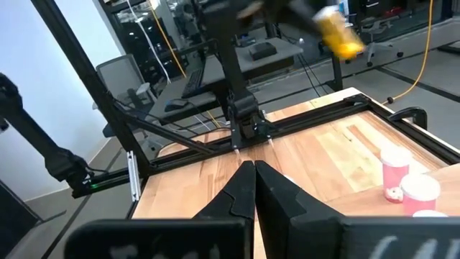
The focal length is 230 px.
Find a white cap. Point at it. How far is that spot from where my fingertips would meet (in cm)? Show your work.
Where the fingertips would meet: at (257, 169), depth ≈ 10.9 cm
White cap: at (420, 187), depth ≈ 19.8 cm
Forward = object depth - fingertip depth = 19.8 - 10.9 = 8.9 cm
Right of the fingertips ≈ 14.9 cm
Down from the fingertips ≈ 3.1 cm
Total distance = sqrt(forward^2 + right^2 + down^2) = sqrt(8.9^2 + 14.9^2 + 3.1^2) = 17.6 cm
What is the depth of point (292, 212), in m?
0.06
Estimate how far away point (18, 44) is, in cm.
231.3
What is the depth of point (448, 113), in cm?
181.6
